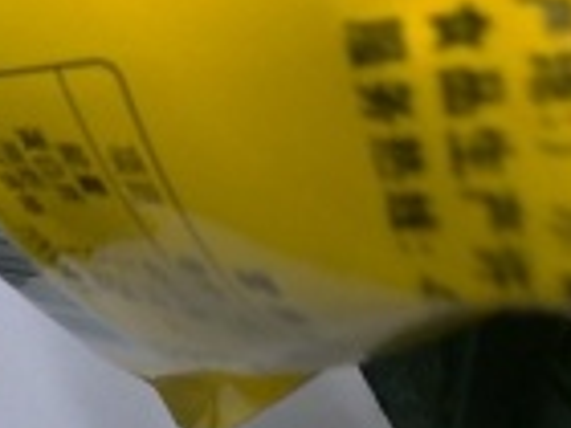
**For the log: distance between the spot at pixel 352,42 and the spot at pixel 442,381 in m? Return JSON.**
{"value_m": 0.039}

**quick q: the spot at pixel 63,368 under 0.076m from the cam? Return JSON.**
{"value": false}

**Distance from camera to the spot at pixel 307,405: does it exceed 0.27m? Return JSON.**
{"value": false}

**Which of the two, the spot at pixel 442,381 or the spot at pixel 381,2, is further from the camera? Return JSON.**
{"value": "spot at pixel 442,381"}

